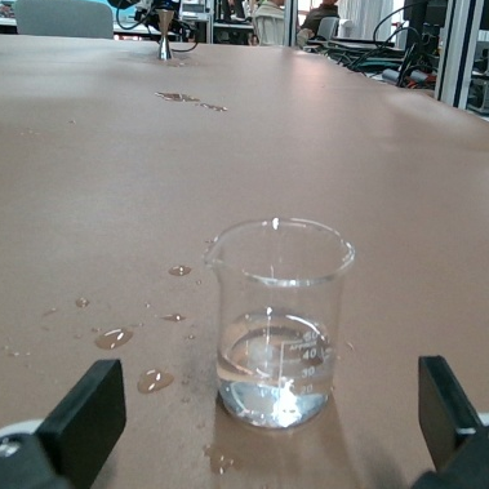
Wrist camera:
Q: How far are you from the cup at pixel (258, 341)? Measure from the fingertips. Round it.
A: 0.01 m.
